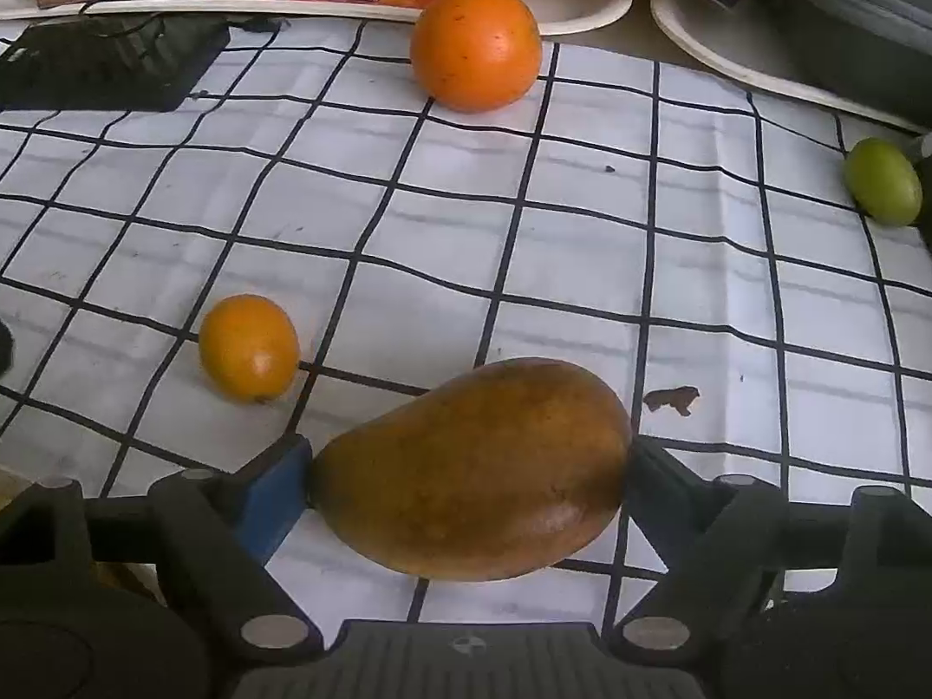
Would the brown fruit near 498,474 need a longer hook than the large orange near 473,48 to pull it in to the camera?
no
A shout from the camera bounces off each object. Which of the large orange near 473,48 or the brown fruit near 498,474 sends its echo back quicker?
the brown fruit
